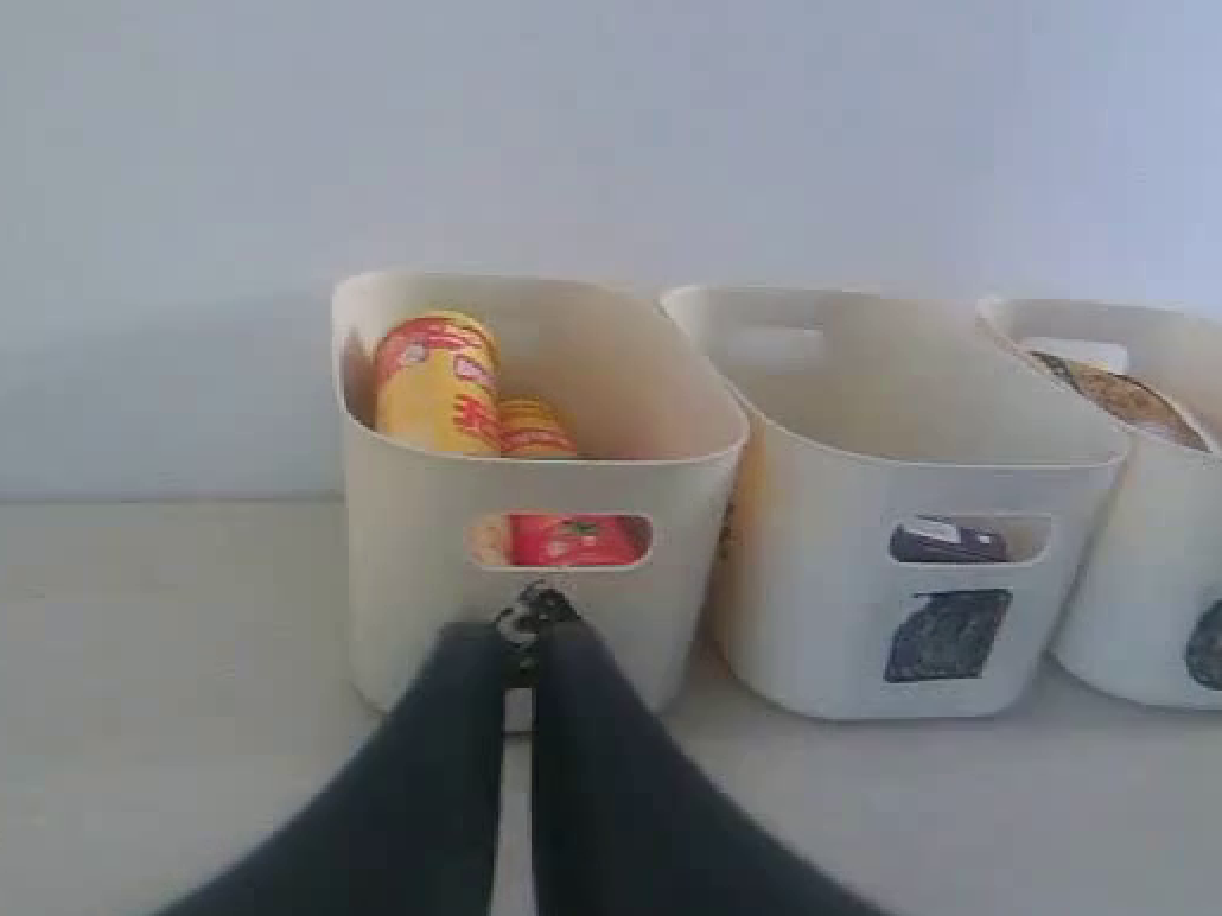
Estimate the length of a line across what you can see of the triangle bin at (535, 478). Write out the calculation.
Real size ≈ 16.4 cm
Opposite edges: (346, 492), (730, 489)
Size in pixels = √((730 − 346)² + (492 − 489)²) = 384 px
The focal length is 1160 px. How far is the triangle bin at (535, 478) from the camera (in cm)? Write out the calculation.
Depth = focal length × real size ÷ size in pixels = 1160 × 16.4 ÷ 384 = 49.5 cm
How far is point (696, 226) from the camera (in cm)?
69.9
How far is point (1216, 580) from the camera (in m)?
0.559
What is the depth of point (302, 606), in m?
0.629
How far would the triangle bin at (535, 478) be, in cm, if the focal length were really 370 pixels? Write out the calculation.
Depth = focal length × real size ÷ size in pixels = 370 × 16.4 ÷ 384 = 15.8 cm
